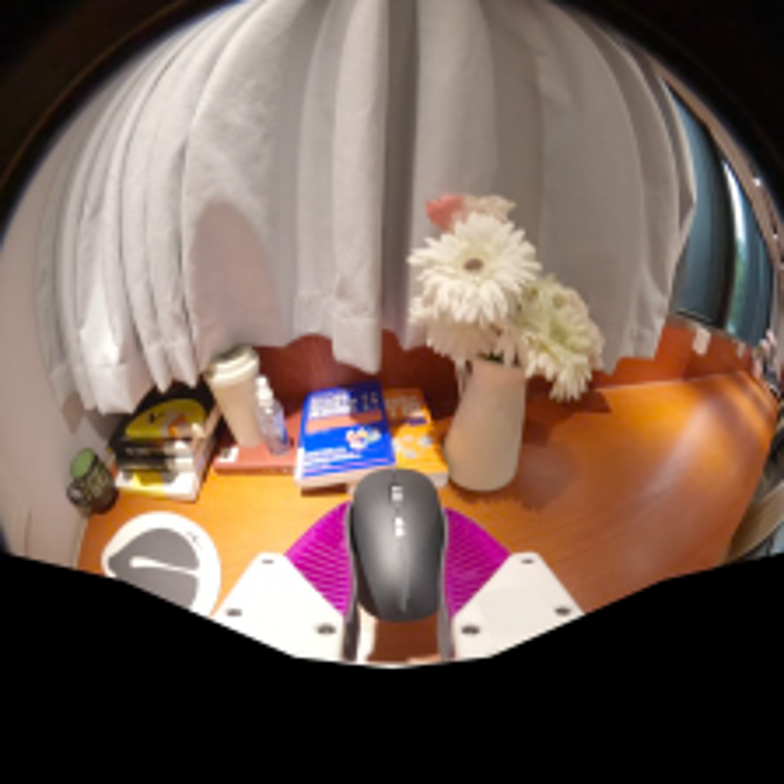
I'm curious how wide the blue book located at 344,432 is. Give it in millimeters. Approx. 139 mm.
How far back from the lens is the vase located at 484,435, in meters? Approx. 0.403 m.
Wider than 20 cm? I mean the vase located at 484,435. No.
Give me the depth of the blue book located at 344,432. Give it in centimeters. Approx. 47.5 cm.
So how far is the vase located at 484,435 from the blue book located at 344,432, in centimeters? Approx. 21.4 cm.
